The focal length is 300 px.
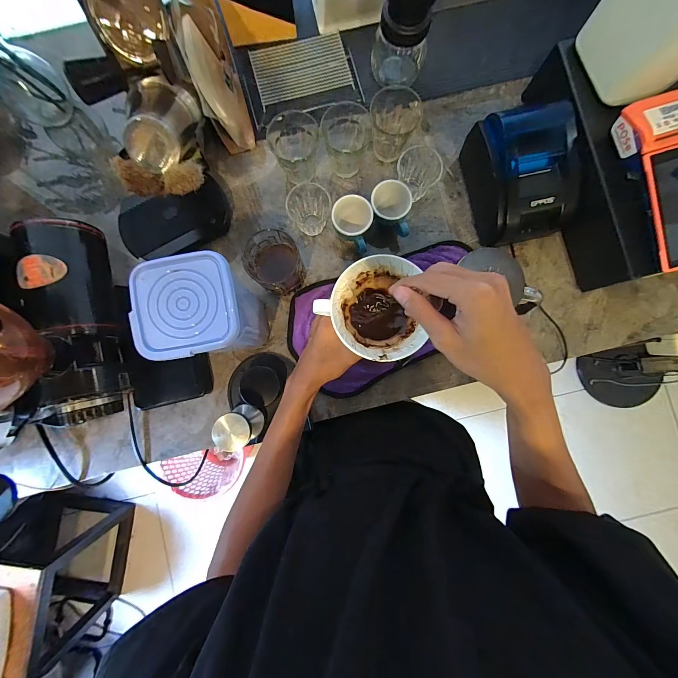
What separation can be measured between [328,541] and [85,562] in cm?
173.4

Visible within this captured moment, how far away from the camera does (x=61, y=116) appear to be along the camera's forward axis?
52.6 centimetres

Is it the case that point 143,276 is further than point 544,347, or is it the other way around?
point 544,347

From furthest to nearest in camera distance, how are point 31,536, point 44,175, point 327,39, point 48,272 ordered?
point 31,536 → point 44,175 → point 327,39 → point 48,272

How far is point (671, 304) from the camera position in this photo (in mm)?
503

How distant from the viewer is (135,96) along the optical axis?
1.277ft

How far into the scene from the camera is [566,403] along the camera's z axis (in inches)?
58.89

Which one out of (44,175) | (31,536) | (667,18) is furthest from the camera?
(31,536)

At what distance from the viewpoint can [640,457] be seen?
4.640 ft

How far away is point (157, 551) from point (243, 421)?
4.857ft

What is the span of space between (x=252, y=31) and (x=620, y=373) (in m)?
1.600

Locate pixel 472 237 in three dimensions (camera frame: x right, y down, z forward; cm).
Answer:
(23.0, -17.4, 51.4)

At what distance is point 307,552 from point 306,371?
0.195 meters

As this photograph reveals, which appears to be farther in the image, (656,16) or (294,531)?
(656,16)

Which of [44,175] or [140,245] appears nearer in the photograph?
[140,245]

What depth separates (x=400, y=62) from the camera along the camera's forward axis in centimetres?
51.1

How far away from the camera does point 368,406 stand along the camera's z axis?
1.641ft

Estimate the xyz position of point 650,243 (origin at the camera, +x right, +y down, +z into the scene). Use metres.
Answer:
(0.413, -0.127, 0.397)

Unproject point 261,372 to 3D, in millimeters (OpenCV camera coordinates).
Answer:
(-120, 52, 463)

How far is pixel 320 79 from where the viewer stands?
0.488 metres

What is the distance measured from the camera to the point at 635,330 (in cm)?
50.6

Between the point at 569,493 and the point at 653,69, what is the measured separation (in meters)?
0.512

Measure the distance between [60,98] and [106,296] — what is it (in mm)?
445
